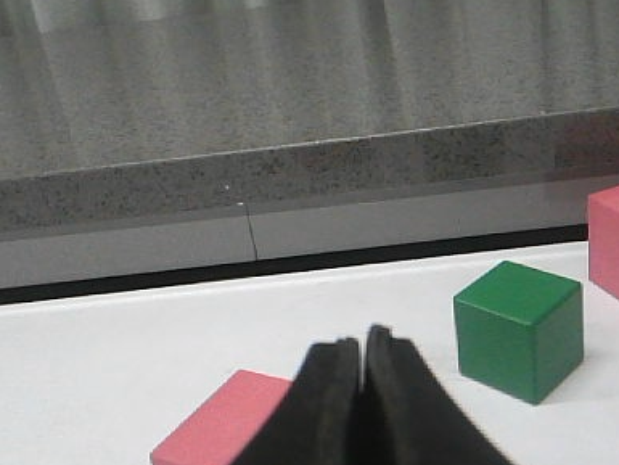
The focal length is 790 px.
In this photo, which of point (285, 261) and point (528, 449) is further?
point (285, 261)

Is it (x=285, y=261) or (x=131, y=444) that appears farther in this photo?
(x=285, y=261)

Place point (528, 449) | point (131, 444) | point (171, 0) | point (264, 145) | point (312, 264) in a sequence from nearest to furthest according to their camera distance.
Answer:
1. point (528, 449)
2. point (131, 444)
3. point (264, 145)
4. point (312, 264)
5. point (171, 0)

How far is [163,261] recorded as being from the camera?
22.42 inches

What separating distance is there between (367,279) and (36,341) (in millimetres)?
221

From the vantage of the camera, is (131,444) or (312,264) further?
(312,264)

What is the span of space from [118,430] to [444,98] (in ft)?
1.005

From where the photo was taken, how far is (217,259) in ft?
1.867

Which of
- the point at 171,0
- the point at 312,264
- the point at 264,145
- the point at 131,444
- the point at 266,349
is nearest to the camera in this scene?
the point at 131,444

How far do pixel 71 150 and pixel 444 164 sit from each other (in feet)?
0.866

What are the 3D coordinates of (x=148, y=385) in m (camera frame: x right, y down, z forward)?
(-0.092, 0.088, 0.469)

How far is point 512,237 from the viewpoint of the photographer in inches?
21.57

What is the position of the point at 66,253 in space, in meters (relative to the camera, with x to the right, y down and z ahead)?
(-0.169, 0.014, 0.567)

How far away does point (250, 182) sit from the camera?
530 millimetres

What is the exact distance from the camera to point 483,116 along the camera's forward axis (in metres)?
0.509

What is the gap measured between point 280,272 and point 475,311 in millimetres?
203

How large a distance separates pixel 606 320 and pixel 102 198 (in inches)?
13.04

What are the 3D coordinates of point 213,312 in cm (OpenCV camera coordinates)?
(-6.3, 5.3, 52.9)

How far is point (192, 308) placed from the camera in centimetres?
54.0

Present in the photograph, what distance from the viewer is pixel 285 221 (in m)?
0.550

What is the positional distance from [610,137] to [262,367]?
0.847 ft

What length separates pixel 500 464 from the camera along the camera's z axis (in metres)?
0.077

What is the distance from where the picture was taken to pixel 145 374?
1.574 feet
